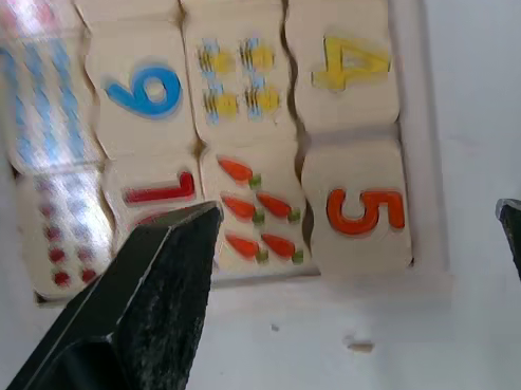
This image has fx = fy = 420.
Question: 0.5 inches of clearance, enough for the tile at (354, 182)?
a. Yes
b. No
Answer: b. No

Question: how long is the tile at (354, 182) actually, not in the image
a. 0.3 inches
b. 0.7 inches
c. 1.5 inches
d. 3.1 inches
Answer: c. 1.5 inches

